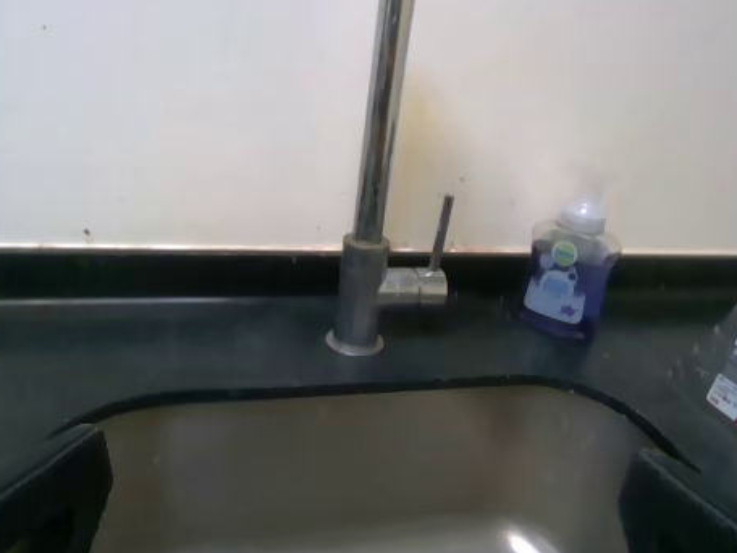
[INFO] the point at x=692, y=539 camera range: 7.8 centimeters
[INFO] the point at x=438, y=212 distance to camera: 53.8 centimeters
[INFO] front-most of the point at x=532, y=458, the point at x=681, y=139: the point at x=532, y=458
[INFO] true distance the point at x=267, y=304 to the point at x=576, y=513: 31.9 centimeters
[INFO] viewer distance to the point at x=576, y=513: 43.3 centimeters
